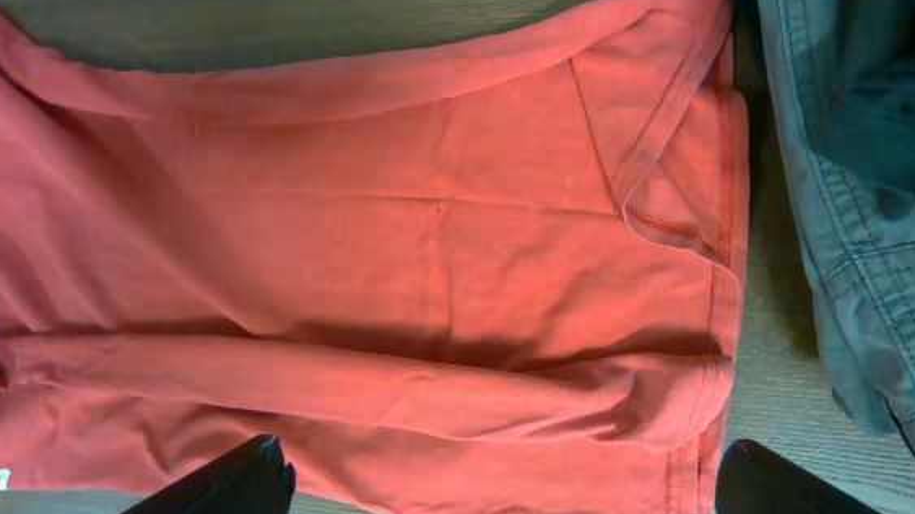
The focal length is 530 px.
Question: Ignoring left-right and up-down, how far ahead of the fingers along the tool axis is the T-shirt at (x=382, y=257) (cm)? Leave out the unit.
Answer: 21.8

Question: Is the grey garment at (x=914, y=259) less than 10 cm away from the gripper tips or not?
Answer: no

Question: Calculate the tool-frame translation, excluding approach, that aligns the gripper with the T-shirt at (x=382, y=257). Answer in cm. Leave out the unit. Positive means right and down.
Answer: (-7.3, 5.2)

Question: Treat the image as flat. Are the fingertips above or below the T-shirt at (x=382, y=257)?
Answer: below

